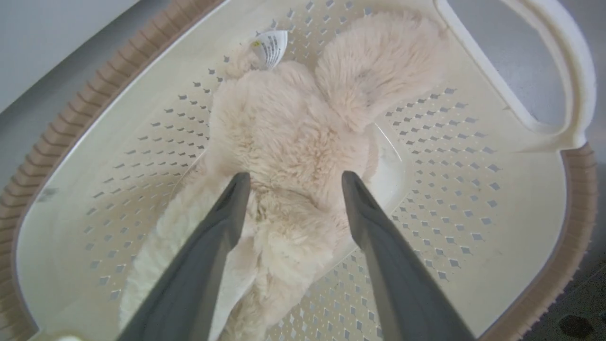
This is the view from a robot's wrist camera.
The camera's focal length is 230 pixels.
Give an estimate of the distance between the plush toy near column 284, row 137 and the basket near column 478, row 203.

6.3 inches

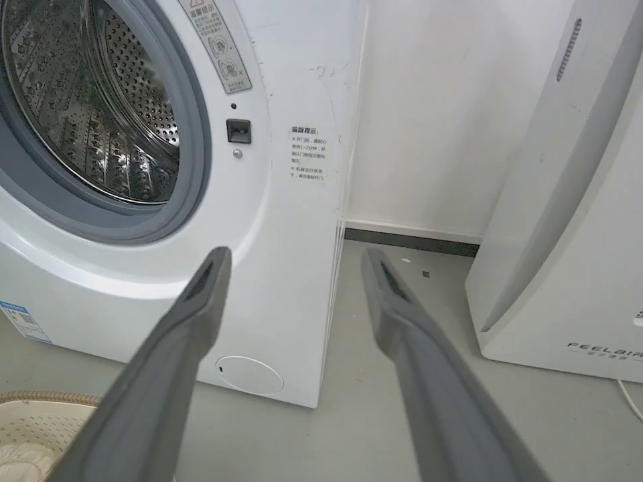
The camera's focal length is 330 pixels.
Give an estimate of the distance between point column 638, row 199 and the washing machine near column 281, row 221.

17.2 inches

